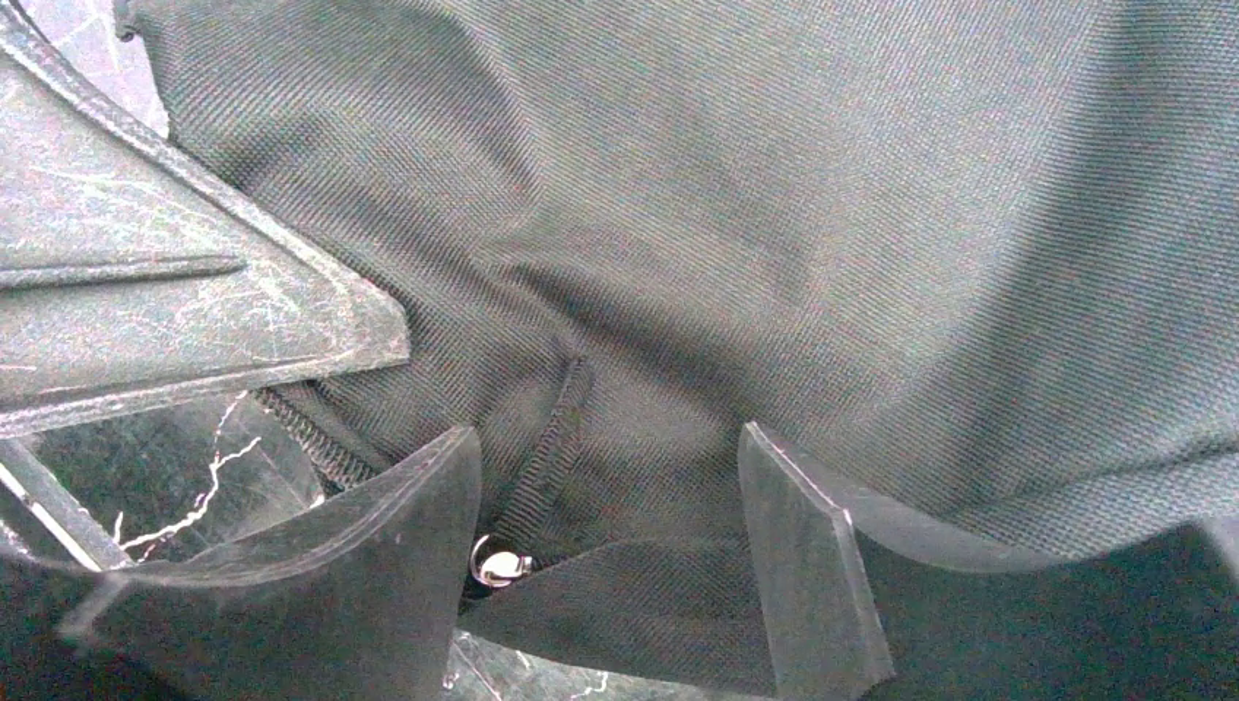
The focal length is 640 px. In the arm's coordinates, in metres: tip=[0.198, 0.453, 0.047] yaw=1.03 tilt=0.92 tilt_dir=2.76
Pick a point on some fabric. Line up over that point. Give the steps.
Fabric: pixel (858, 218)
Spot straight below the gripper: (615, 436)
Gap right in the image ≈ 0.056 m
Gap up in the image ≈ 0.050 m
Image right, in the arm's axes = (cos(yaw), sin(yaw)) = (cos(1.03), sin(1.03)) = (0.515, 0.857)
Image up, in the arm's axes = (-sin(yaw), cos(yaw)) = (-0.857, 0.515)
Move = gap right × image right + gap up × image up = 0.056 × (0.515, 0.857) + 0.050 × (-0.857, 0.515) = (-0.014, 0.074) m
New position = tip + move = (0.198, 0.453) + (-0.014, 0.074) = (0.184, 0.527) m
Distance to move = √((-0.014)² + 0.074²) = 0.075 m
Lined up already (within 0.02 m)? 0.075 ≥ 0.02, so no
